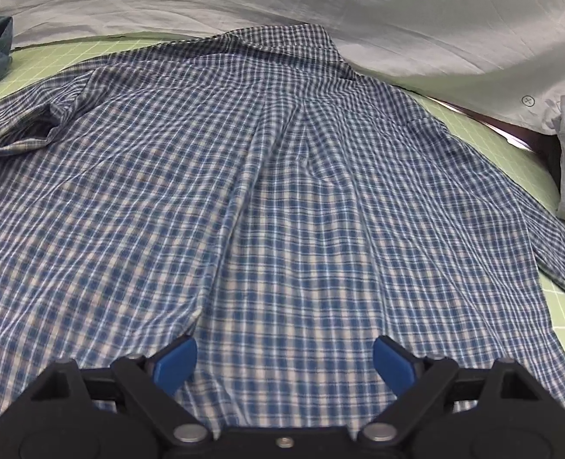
**Question:** The plaid shirt at <263, 202> vs pixel <299, 399>: is the first one nearer the camera?
**Answer:** No

**Question:** What is the distance between the camera and pixel <61, 60>? In millimetres, please. No need to be exact. Just the number.
**Answer:** 360

**Question:** So which is further, pixel <184, 326> or pixel <282, 221>?
**Answer:** pixel <282, 221>

**Question:** Give me the depth of pixel <538, 342>. In millimetres, please. No need to be exact. Just the number.
**Answer:** 206

**Question:** For this image, determine the depth of pixel <272, 201>. In millimetres, please. No need to be exact. Just the number.
**Answer:** 232

